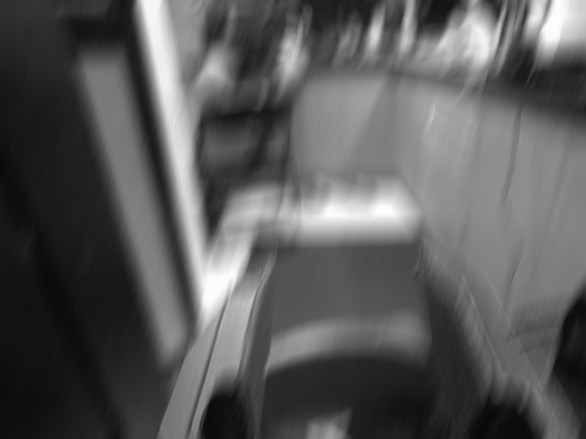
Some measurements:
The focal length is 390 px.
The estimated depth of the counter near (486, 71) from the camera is 114.3 cm.
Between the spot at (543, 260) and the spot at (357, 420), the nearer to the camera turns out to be the spot at (357, 420).
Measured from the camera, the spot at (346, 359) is 33.1 cm away.
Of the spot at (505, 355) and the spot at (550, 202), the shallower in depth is the spot at (505, 355).
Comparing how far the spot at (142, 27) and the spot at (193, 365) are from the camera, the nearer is the spot at (193, 365).
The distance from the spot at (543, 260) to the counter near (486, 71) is 58.5 cm.
